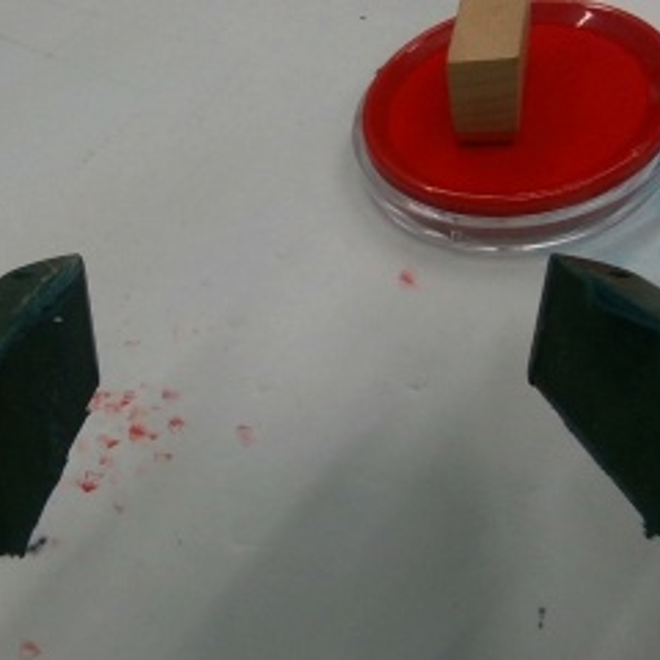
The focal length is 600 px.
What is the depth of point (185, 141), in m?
0.20
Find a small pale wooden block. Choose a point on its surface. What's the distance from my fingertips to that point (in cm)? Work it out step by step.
Where the fingertips would meet: pixel (309, 304), depth ~ 10.8 cm
Small pale wooden block: pixel (490, 26), depth ~ 13.0 cm
Forward = object depth - fingertip depth = 13.0 - 10.8 = 2.2 cm
Right of the fingertips ~ 4.1 cm
Down from the fingertips ~ -6.2 cm
Straight-line distance = sqrt(forward**2 + right**2 + down**2) = sqrt(2.2**2 + 4.1**2 + (-6.2)**2) = 7.8 cm
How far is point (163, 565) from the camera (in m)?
0.13
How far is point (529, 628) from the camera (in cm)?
10.2
